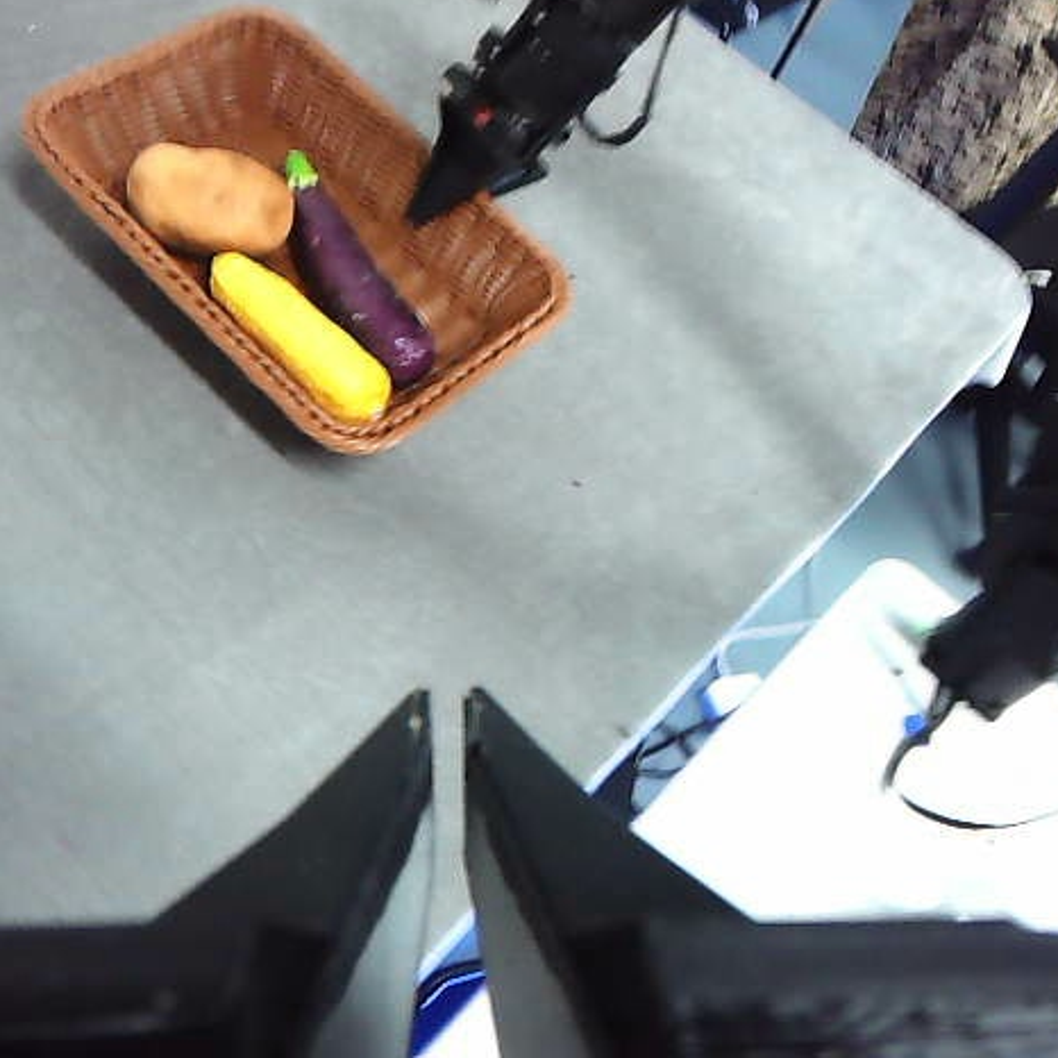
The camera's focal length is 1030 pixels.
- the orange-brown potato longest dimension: 4 in
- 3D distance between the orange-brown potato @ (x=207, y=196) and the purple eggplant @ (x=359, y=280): 4 in
